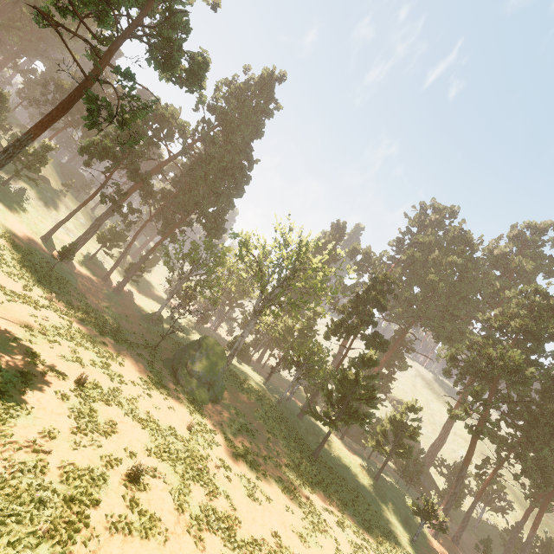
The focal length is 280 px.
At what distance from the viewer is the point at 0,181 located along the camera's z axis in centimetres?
3791

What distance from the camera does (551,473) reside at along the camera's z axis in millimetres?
36938

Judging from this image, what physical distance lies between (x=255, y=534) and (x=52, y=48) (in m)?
104

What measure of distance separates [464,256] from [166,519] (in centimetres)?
6150

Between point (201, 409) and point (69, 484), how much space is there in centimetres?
1635

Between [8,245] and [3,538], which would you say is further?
[8,245]

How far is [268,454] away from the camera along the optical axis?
87.9 ft

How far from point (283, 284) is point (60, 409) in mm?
27880

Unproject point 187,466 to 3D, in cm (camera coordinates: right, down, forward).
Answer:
(-522, 1101, 1612)

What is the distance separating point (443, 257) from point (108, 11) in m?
61.4

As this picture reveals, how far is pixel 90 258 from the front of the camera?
43969mm

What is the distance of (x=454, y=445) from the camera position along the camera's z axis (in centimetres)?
6844

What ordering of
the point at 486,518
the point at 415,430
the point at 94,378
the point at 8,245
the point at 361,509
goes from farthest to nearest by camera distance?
the point at 486,518, the point at 415,430, the point at 361,509, the point at 8,245, the point at 94,378

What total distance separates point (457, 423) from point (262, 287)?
80.3 meters

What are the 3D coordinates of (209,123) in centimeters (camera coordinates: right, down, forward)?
(-957, -2193, 3953)

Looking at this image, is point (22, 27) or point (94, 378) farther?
point (22, 27)

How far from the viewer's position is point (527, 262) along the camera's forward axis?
56.1 metres

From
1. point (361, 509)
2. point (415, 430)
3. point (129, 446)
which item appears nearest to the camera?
point (129, 446)

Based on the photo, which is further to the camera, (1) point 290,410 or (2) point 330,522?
(1) point 290,410

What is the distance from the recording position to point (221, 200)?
130ft

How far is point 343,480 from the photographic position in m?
30.9

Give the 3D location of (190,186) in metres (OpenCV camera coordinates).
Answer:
(-13.93, -14.63, 44.81)

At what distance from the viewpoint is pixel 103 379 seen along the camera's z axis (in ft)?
59.3
